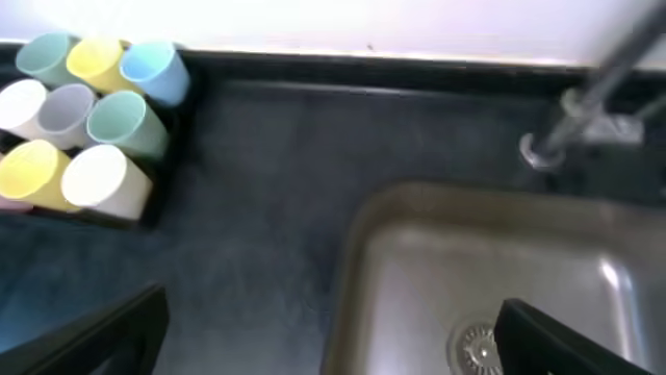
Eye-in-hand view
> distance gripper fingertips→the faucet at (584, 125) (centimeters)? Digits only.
39.6
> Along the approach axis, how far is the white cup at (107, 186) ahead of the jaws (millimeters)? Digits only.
247
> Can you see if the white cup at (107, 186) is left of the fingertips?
Yes
